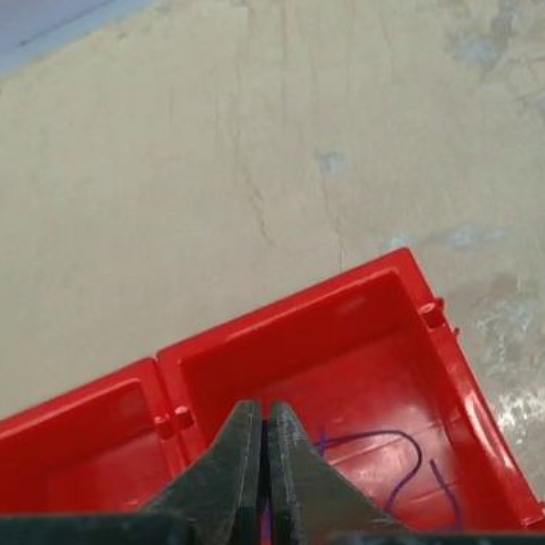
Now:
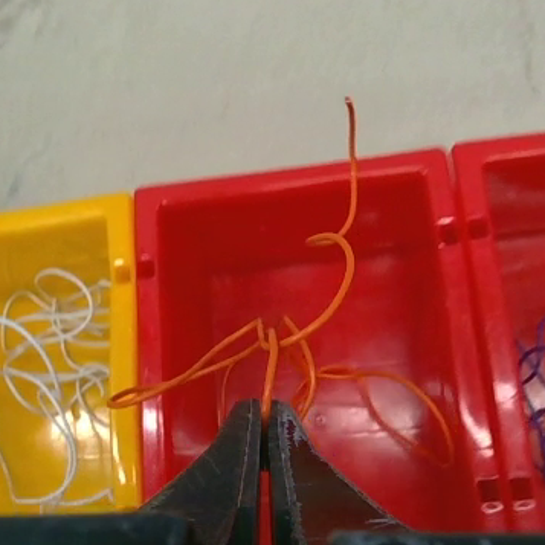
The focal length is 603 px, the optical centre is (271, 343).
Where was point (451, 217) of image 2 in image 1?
[165, 415]
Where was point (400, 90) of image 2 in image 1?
[165, 272]
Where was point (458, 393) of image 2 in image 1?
out of view
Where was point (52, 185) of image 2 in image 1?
out of view
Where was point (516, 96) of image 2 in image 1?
[257, 252]
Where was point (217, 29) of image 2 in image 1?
[13, 258]
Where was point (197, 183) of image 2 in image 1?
out of view
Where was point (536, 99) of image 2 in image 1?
[274, 250]
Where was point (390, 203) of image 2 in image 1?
[133, 403]
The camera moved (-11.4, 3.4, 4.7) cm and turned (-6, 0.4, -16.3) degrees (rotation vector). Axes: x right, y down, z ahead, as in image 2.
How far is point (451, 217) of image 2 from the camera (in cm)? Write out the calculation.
Same point in image 1: (165, 415)
Lens distortion: small
With the camera's turn undone = (165, 415) rotated by (6, -0.4, 16.3) degrees = (154, 319)
Disparity in x = 154 - 451 = -297 px
Pixels from centre = 154 - 271 = -117 px
Depth = (focal length · move right - pixels from centre · move ahead) / disparity = (603 · (-11.4) - (-117) · 4.7) / (-297) = (-6874.2 - (-549.9)) / (-297) = -6324.3 / (-297) = 21.3 cm
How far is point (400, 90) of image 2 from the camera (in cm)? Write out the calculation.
Same point in image 1: (165, 272)
Lens distortion: small
With the camera's turn undone = (165, 272) rotated by (6, -0.4, 16.3) degrees = (192, 179)
Disparity in x = 192 - 400 = -208 px
Pixels from centre = 192 - 271 = -79 px
Depth = (focal length · move right - pixels from centre · move ahead) / disparity = (603 · (-11.4) - (-79) · 4.7) / (-208) = (-6874.2 - (-371.3)) / (-208) = -6502.9 / (-208) = 31.3 cm
